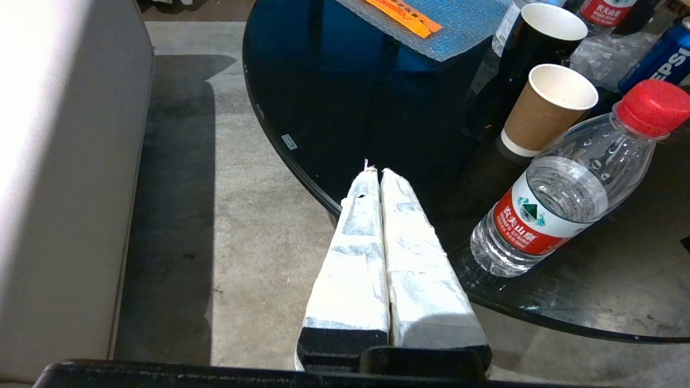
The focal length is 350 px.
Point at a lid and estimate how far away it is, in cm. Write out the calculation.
Pixel: (653, 109)
Endpoints: (640, 132), (671, 84)
Size in pixels = sqrt((671 - 640)^2 + (132 - 84)^2) = 57 px
Actual size: about 3.3 cm
Depth = focal length * actual size / size in pixels = 350 * 3.3 / 57 = 20.3 cm
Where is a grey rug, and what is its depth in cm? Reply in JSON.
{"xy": [233, 229], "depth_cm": 83.7}
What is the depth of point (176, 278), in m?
0.758
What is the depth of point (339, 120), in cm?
46.4
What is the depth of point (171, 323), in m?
0.707
